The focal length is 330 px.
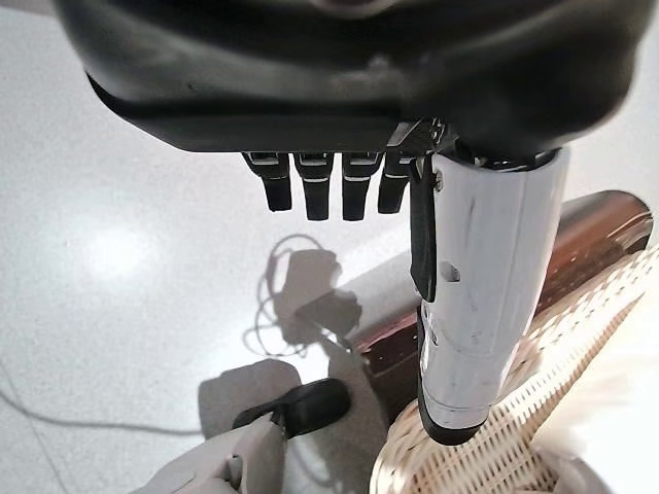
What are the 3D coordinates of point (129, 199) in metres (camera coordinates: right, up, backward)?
(-0.335, 0.070, -0.537)

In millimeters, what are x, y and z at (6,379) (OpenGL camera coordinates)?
(-464, -191, -464)

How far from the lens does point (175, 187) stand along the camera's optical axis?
550 mm

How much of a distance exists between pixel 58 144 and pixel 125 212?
16.1cm

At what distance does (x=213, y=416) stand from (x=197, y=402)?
3.1 centimetres

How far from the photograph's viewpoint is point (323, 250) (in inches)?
22.04

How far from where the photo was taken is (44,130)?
1.779 feet

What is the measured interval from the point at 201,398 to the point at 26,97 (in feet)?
1.872

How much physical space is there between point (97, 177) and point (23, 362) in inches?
11.39

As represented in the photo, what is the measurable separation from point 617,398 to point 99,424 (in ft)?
1.930

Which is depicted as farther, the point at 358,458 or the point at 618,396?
the point at 358,458

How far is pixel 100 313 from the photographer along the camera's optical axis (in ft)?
1.630

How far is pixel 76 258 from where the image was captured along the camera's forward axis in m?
0.508

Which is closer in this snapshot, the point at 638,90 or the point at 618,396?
the point at 618,396

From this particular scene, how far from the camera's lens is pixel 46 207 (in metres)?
0.518

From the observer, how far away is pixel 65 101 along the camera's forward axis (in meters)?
0.556

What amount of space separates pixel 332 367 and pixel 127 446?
0.303 metres

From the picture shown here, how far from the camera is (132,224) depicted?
1.737ft

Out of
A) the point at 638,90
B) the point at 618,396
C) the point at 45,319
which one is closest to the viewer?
the point at 618,396

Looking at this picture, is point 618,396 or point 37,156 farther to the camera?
point 37,156

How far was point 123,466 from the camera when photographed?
1.506 ft

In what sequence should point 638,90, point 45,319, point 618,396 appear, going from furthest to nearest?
point 638,90
point 45,319
point 618,396

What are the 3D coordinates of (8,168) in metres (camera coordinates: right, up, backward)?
(-0.519, 0.118, -0.523)
